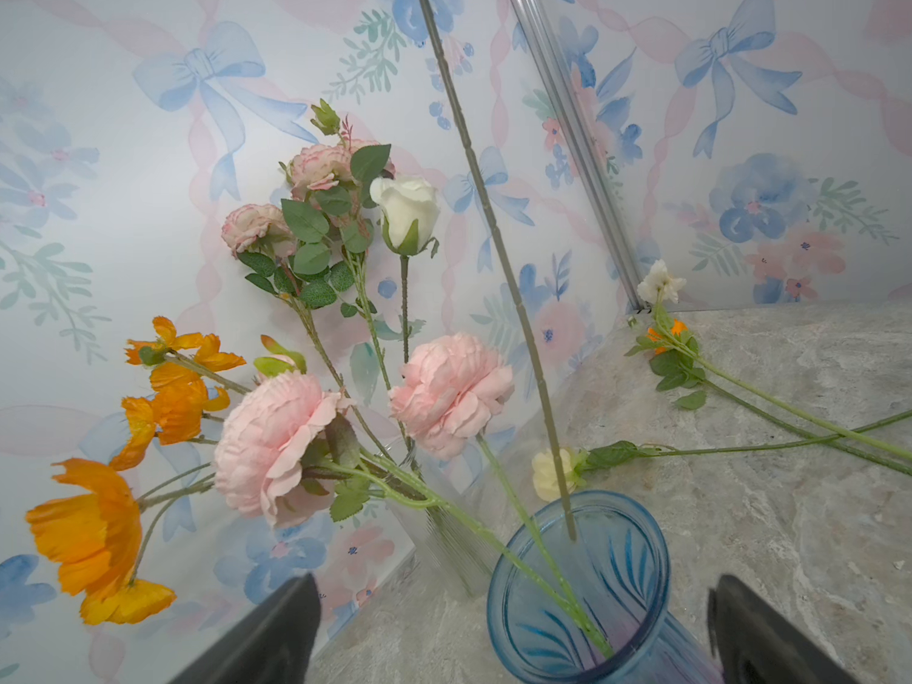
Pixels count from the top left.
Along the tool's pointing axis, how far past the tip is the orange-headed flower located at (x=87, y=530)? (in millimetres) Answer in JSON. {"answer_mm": 85}
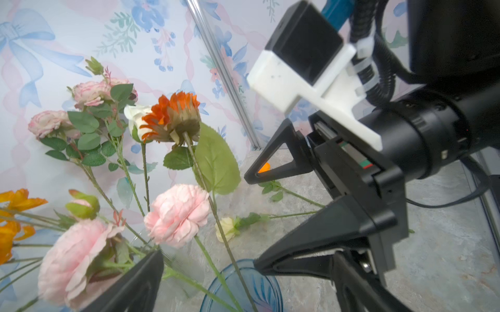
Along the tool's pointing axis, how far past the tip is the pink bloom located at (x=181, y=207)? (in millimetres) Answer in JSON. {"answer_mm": 91}
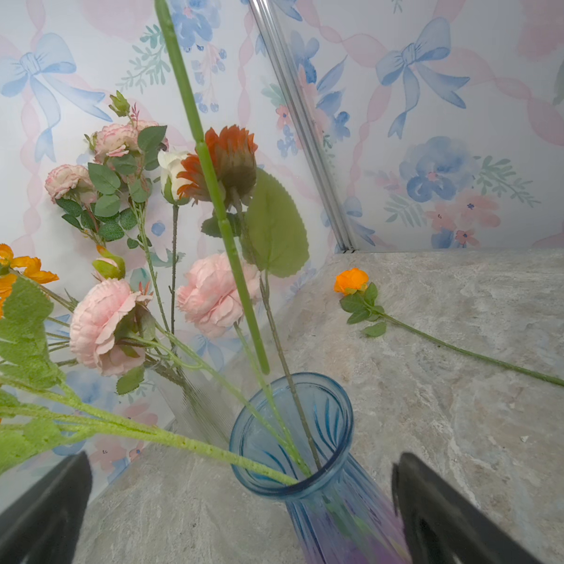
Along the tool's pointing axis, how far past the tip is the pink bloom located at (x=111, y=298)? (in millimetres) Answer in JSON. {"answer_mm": 164}
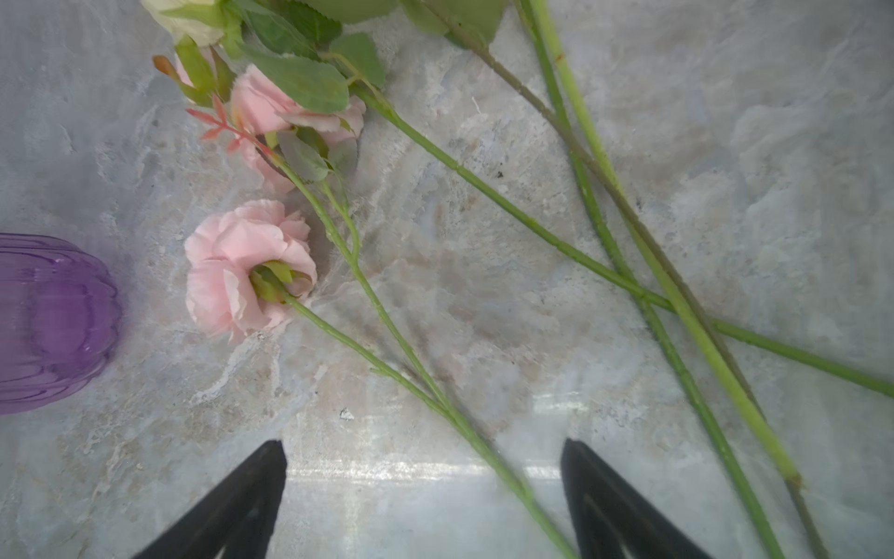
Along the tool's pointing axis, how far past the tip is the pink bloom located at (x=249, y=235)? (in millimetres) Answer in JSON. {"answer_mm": 95}
